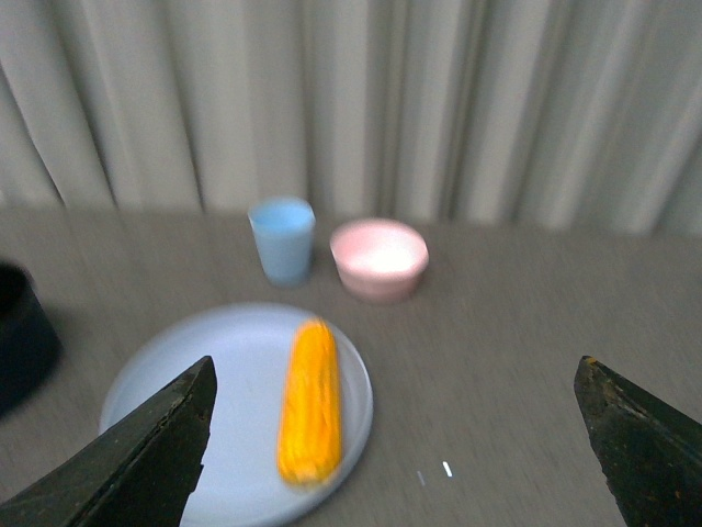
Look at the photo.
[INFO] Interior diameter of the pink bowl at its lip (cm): 11.3
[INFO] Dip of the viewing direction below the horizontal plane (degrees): 35
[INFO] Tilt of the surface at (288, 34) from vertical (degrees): 1
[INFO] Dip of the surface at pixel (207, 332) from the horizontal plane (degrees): 51
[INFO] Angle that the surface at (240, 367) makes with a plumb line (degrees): 88
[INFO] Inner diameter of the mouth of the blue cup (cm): 7.3
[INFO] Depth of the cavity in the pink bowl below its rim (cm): 4.5
